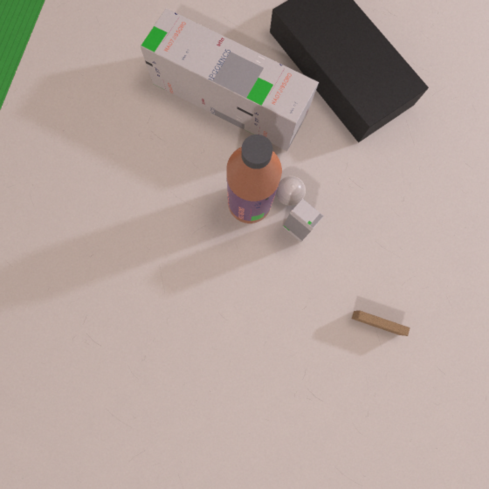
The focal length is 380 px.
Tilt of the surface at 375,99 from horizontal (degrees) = 0°
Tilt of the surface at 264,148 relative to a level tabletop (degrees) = 0°
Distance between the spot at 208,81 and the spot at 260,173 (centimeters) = 17.6 centimetres
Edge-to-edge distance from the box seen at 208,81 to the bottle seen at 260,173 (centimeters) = 6.3 centimetres
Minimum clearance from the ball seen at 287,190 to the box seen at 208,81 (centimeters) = 4.7 centimetres
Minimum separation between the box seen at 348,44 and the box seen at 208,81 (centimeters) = 3.6 centimetres
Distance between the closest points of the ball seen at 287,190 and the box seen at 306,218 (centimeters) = 1.0 centimetres
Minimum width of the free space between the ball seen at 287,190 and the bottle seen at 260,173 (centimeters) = 0.6 centimetres
